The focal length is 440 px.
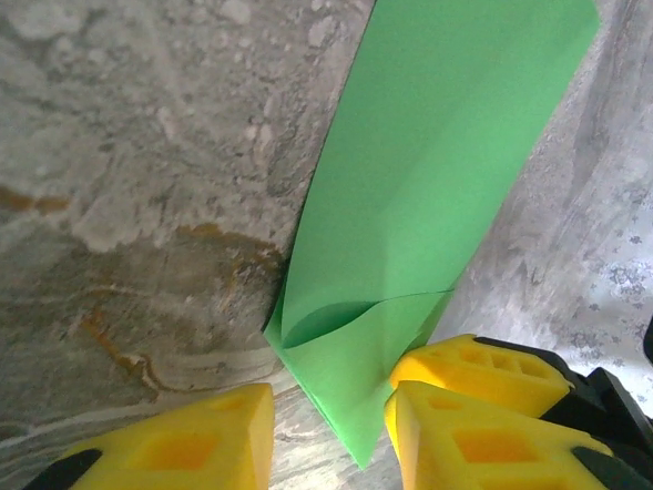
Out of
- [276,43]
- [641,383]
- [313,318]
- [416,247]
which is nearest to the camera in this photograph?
[276,43]

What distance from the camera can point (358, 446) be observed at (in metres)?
0.171

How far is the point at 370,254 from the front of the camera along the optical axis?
11.3 centimetres

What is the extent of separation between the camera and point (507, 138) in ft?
0.461

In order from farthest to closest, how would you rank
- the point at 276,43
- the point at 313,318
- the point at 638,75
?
the point at 638,75 → the point at 313,318 → the point at 276,43

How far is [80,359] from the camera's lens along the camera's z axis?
0.214 ft

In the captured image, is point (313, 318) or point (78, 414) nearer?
point (78, 414)

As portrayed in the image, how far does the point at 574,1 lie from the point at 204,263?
133mm

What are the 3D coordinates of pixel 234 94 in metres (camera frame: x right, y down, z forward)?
(-0.013, -0.022, 0.063)

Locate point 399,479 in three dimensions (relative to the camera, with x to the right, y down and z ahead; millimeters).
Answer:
(47, 152, 281)

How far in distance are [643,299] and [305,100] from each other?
70.2 centimetres

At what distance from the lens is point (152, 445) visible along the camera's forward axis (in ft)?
0.221

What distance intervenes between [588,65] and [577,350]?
609 millimetres

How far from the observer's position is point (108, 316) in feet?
0.213

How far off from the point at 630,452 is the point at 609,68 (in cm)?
15.2

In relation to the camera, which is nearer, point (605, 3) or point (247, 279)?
point (247, 279)

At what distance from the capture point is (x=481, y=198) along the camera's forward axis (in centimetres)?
15.0

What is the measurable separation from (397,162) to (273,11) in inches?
1.95

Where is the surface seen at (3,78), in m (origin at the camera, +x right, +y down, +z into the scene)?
(-0.032, -0.017, 0.043)

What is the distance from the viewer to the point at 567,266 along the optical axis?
0.354 meters

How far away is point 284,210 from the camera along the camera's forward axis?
3.22 inches

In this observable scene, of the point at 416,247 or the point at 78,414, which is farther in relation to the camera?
the point at 416,247

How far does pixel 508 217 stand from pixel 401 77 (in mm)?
115
